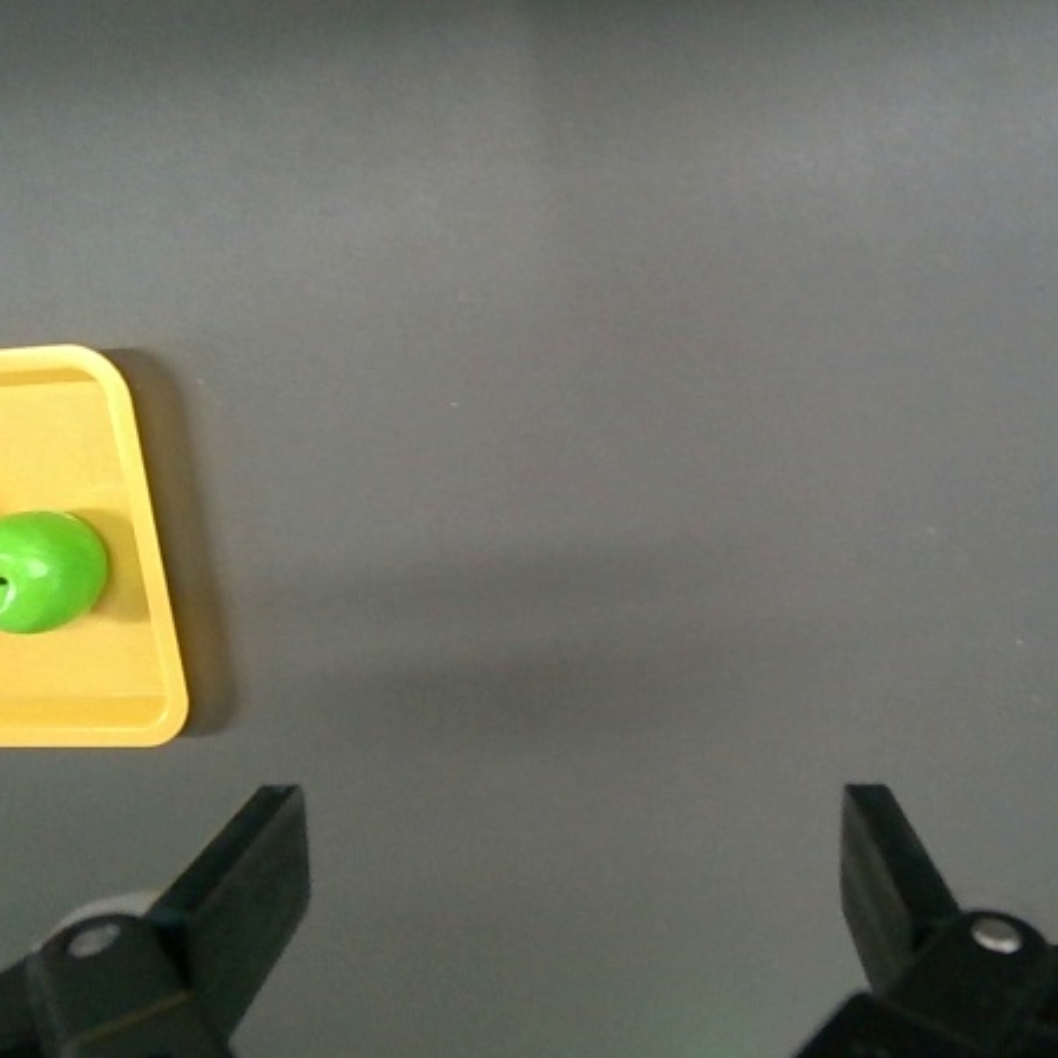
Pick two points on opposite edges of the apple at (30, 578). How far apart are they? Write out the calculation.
True size: about 7.4 cm
Edges: (30, 512), (30, 632)
Apparent size = 632 - 512 = 120 px
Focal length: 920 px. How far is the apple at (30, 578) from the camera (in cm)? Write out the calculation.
Depth = focal length * true size / apparent size = 920 * 7.4 / 120 = 56.7 cm
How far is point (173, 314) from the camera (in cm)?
55.8
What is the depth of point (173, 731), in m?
0.596
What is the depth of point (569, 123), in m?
0.504
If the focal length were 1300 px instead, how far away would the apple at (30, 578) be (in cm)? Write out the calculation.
Depth = focal length * true size / apparent size = 1300 * 7.4 / 120 = 80.2 cm
